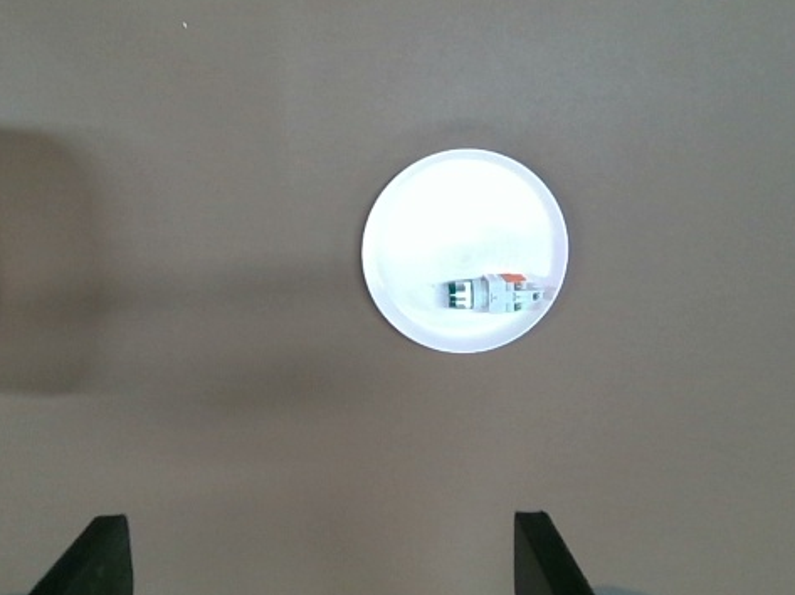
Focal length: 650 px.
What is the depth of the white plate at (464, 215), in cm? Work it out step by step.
True span ~ 18.5 cm
Edges: (362, 251), (567, 251)
Span in pixels = 567 - 362 = 205 px
Distance = focal length * true span / span in pixels = 650 * 18.5 / 205 = 58.7 cm
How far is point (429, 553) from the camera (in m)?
0.66
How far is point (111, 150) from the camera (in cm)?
59.6
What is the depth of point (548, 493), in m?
0.64
